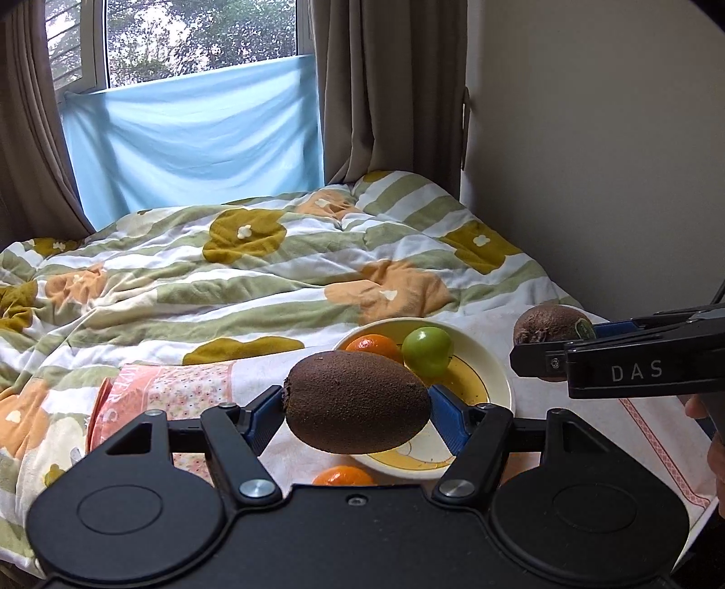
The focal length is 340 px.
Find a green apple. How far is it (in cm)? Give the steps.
Pixel: (426, 346)
Edges: (426, 327), (429, 378)
Apparent span = √((429 − 426)² + (378 − 327)²) = 51 px
True span ≈ 5.4 cm
Depth = focal length × true span ÷ apparent span = 340 × 5.4 ÷ 51 = 36.0 cm
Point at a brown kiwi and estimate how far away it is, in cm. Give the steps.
Pixel: (345, 401)
Edges: (284, 402), (430, 402)
Apparent span = 430 − 284 = 146 px
True span ≈ 5.9 cm
Depth = focal length × true span ÷ apparent span = 340 × 5.9 ÷ 146 = 13.7 cm
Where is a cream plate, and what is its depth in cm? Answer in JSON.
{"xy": [474, 375], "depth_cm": 36.4}
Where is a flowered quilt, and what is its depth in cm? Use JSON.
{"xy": [253, 277], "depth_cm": 81.6}
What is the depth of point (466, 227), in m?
1.004
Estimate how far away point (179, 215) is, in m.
1.008
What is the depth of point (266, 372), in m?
0.380
